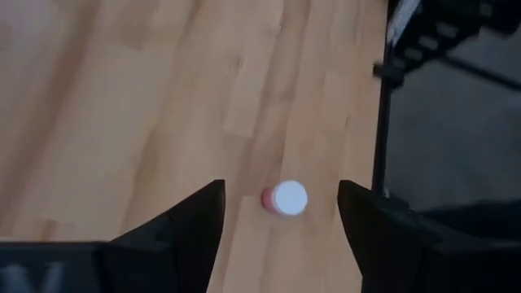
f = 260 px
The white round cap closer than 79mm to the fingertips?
no
